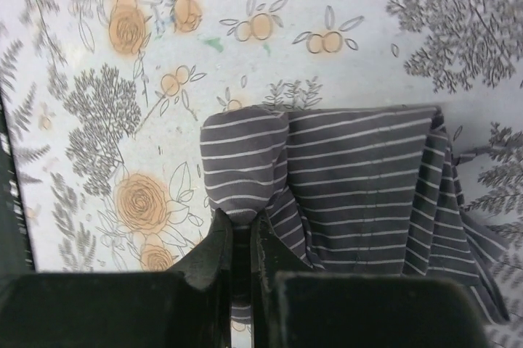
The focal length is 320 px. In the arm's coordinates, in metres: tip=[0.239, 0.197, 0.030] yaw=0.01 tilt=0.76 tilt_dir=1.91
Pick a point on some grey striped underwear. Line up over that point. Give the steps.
Grey striped underwear: pixel (345, 170)
Where the gripper would land: (259, 201)
Error right in the picture ~ 0.045 m
Error up in the picture ~ 0.022 m
Picture right, in the arm's axes = (cos(yaw), sin(yaw)) = (cos(0.01), sin(0.01)) = (1.000, 0.010)
Picture up, in the arm's axes = (-sin(yaw), cos(yaw)) = (-0.010, 1.000)
Move = error right * picture right + error up * picture up = 0.045 * (1.000, 0.010) + 0.022 * (-0.010, 1.000) = (0.045, 0.022) m
Goal = tip + move = (0.239, 0.197) + (0.045, 0.022) = (0.284, 0.219) m
Distance to move = sqrt(0.045**2 + 0.022**2) = 0.050 m
Already lined up (within 0.02 m)? 0.050 >= 0.02, so no
